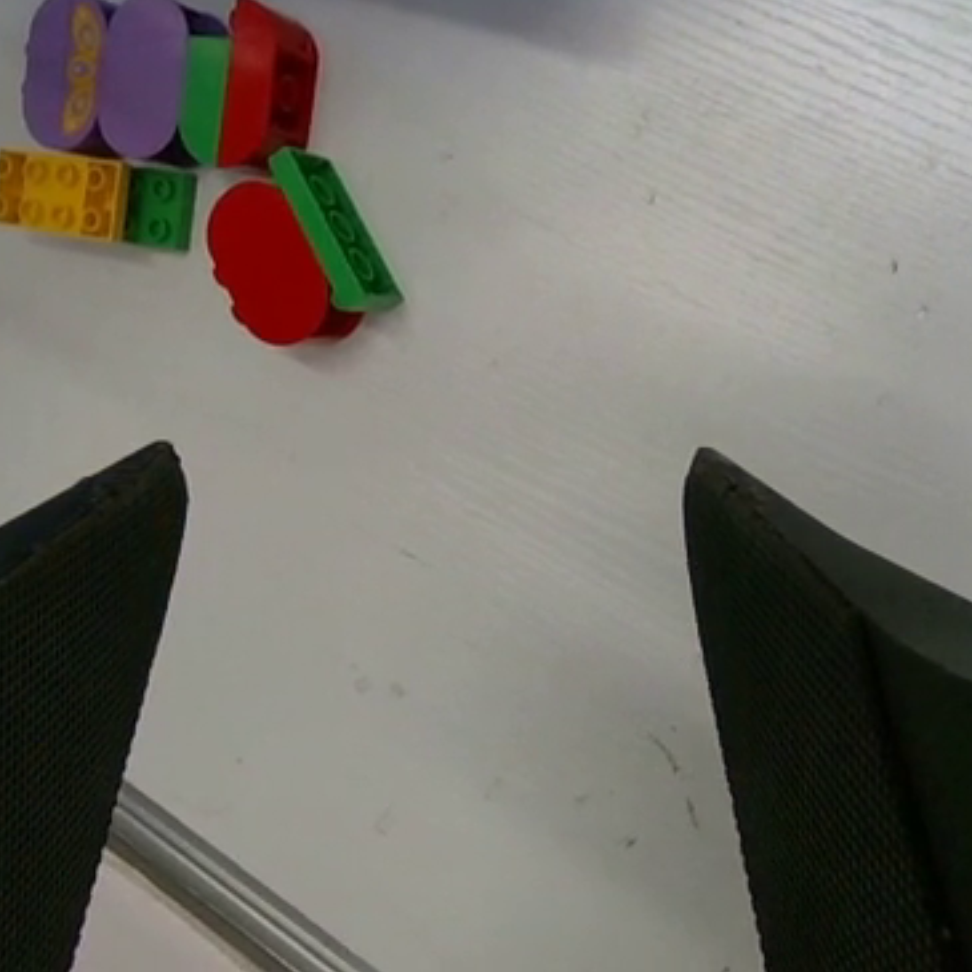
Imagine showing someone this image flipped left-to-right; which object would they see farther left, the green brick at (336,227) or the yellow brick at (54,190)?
the green brick

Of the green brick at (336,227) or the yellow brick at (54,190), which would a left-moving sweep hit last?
the yellow brick

